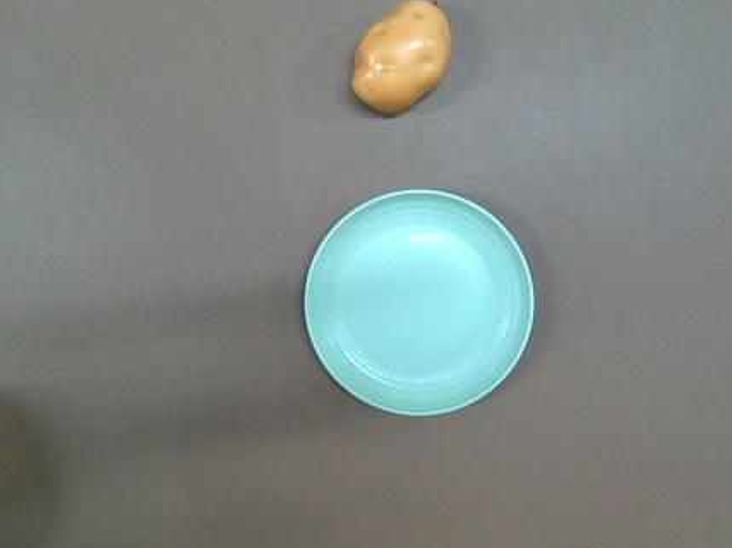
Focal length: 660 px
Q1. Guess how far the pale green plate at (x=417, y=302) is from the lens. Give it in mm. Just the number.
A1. 583

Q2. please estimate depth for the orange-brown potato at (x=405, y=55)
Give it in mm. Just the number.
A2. 519

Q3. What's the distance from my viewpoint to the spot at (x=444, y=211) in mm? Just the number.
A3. 568

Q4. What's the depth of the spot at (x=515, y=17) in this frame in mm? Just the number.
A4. 557

